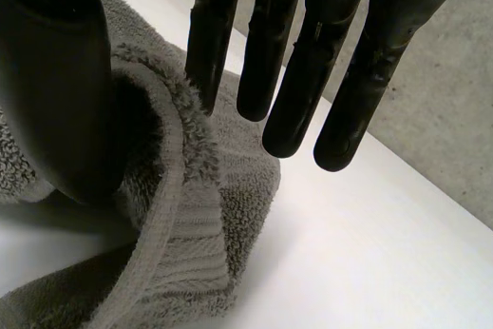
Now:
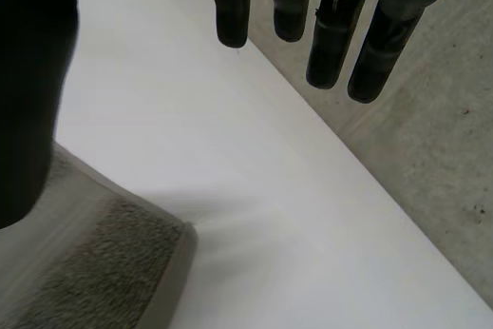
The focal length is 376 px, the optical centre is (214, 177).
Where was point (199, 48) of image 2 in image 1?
out of view
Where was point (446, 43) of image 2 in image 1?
out of view
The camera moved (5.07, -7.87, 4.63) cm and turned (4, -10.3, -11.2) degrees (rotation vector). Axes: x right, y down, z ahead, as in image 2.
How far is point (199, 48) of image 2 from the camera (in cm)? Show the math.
Same point in image 1: out of view, so can't triangulate
Estimated depth ≈ 54.1 cm
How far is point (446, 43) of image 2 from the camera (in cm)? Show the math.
Same point in image 1: out of view, so can't triangulate
Estimated depth ≈ 51.3 cm
